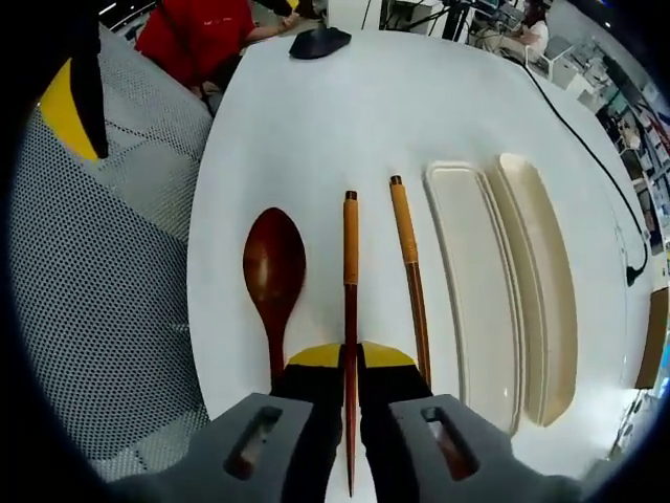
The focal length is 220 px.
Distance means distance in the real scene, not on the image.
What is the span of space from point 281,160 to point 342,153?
49 mm

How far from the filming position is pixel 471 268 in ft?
0.439

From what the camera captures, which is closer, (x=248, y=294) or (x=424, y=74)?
(x=248, y=294)

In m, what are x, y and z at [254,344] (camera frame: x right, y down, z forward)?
(-0.057, 0.062, 0.121)

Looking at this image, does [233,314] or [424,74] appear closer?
[233,314]

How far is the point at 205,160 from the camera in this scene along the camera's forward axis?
0.534 feet

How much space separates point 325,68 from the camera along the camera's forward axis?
205 mm

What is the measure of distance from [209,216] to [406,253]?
14.6 centimetres

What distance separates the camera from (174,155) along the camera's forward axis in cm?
14.8

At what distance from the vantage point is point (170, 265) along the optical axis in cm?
13.5

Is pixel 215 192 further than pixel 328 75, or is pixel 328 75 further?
pixel 328 75

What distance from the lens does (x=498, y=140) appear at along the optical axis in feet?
0.568

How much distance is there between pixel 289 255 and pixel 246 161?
0.097 m

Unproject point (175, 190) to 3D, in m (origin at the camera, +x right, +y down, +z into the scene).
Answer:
(-0.152, -0.050, 0.150)

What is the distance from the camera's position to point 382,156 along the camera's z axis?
0.160 m

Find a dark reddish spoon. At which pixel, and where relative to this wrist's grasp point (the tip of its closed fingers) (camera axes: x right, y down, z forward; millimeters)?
(274, 269), offset (-52, -42, -7)

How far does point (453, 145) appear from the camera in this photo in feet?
0.547

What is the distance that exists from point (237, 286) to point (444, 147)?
19.6 centimetres

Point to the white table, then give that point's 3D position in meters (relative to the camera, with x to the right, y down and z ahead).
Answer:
[315,126], at (-0.026, -0.103, 0.171)
